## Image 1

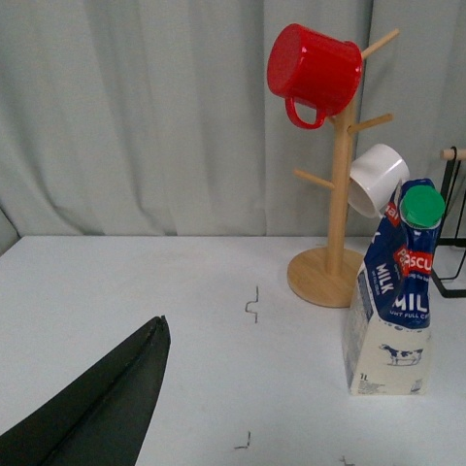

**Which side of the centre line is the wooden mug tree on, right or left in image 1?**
Right

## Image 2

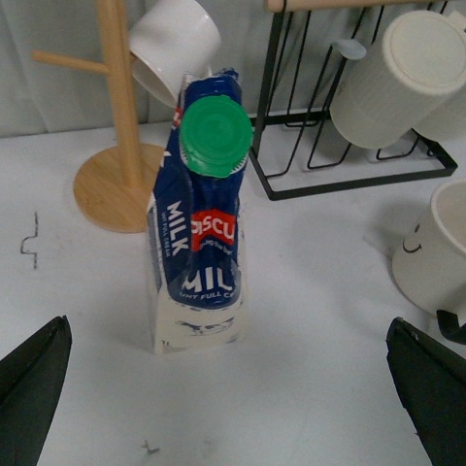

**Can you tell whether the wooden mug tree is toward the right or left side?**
Left

